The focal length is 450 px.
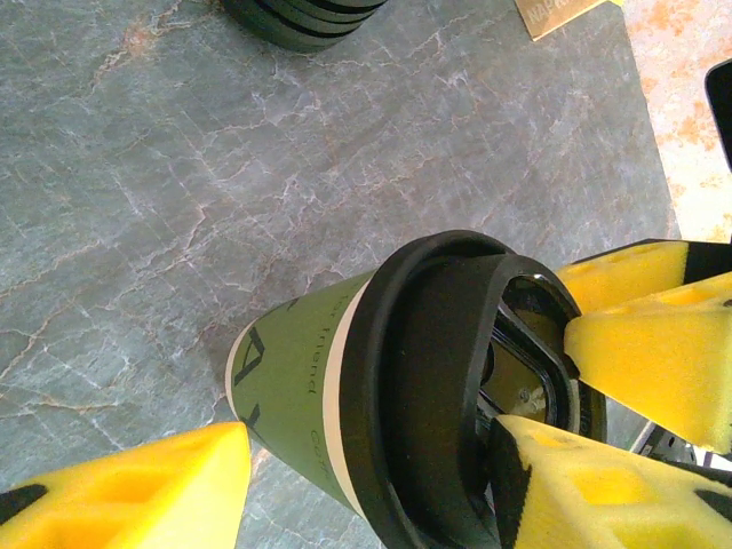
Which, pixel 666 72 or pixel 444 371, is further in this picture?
pixel 666 72

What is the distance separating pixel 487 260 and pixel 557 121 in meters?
0.34

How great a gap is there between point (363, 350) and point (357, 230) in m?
0.15

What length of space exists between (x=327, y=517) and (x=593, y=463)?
17.0 centimetres

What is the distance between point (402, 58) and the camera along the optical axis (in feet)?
0.92

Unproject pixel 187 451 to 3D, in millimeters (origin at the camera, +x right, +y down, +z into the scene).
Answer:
(-29, 30, 76)

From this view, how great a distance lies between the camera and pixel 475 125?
12.48 inches

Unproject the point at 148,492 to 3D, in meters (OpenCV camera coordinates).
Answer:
(-0.034, 0.035, 0.071)

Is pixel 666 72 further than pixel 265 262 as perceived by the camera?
Yes

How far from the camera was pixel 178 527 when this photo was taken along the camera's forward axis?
63mm

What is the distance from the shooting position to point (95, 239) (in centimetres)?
16.5

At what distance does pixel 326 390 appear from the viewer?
105 millimetres

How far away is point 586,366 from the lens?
0.388 ft

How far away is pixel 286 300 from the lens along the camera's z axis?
21.0 centimetres

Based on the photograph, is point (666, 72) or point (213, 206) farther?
point (666, 72)

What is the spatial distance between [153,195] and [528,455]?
0.544 feet

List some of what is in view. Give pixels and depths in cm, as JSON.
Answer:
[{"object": "cup", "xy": [332, 412], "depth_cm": 10.1}]

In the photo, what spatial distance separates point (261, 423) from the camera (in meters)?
0.15
